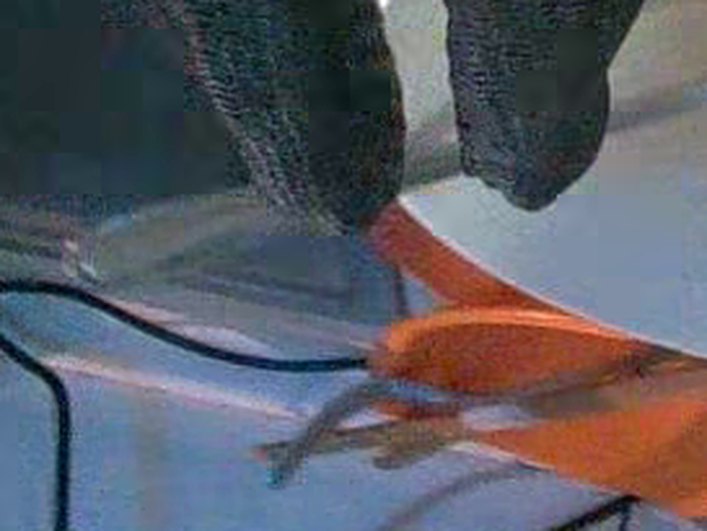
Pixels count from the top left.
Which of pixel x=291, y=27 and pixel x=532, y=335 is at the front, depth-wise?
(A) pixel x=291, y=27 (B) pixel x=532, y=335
(A)
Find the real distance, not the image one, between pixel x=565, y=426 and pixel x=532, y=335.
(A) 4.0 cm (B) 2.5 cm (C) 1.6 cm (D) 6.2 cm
(D)
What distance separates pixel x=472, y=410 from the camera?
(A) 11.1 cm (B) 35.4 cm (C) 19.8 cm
(B)
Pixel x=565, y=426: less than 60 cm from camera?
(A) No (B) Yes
(B)
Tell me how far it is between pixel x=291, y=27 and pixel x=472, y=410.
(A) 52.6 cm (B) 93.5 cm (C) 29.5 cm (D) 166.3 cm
(C)
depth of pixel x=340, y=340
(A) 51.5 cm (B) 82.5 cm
(A)
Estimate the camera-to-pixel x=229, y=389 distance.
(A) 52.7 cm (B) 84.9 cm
(A)
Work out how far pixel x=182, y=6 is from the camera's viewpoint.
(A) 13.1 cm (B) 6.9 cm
(B)
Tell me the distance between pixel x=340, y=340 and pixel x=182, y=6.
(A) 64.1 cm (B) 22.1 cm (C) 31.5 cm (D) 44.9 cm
(D)
